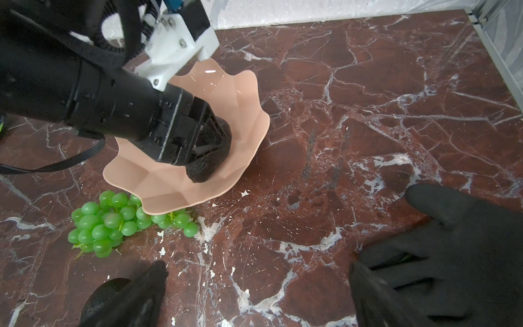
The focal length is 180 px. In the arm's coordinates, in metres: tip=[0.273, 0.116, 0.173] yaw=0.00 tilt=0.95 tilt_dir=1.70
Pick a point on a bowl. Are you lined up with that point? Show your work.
Bowl: at (158, 182)
Spot straight below the gripper: (274, 266)
Offset right in the picture ≈ -0.166 m
Offset up in the picture ≈ 0.107 m
Picture right, in the arm's axes = (cos(yaw), sin(yaw)) = (cos(0.00), sin(0.00)) = (1.000, 0.000)
Picture up, in the arm's axes = (-sin(yaw), cos(yaw)) = (0.000, 1.000)
Move = offset right × picture right + offset up × picture up = -0.166 × (1.000, 0.000) + 0.107 × (0.000, 1.000) = (-0.166, 0.107) m
Target = tip + move = (0.273, 0.116) + (-0.166, 0.107) = (0.107, 0.223) m
Length of the move = √((-0.166)² + 0.107²) = 0.197 m
Lined up (within 0.02 m)? 0.197 ≥ 0.02, so no
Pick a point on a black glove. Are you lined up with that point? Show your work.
Black glove: at (451, 265)
Spot straight below the gripper: (274, 266)
Offset right in the picture ≈ 0.190 m
Offset up in the picture ≈ 0.001 m
Picture right, in the arm's axes = (cos(yaw), sin(yaw)) = (cos(0.00), sin(0.00)) = (1.000, 0.000)
Picture up, in the arm's axes = (-sin(yaw), cos(yaw)) = (0.000, 1.000)
Move = offset right × picture right + offset up × picture up = 0.190 × (1.000, 0.000) + 0.001 × (0.000, 1.000) = (0.190, 0.001) m
Target = tip + move = (0.273, 0.116) + (0.190, 0.001) = (0.463, 0.117) m
Length of the move = √(0.190² + 0.001²) = 0.190 m
Lined up (within 0.02 m)? 0.190 ≥ 0.02, so no
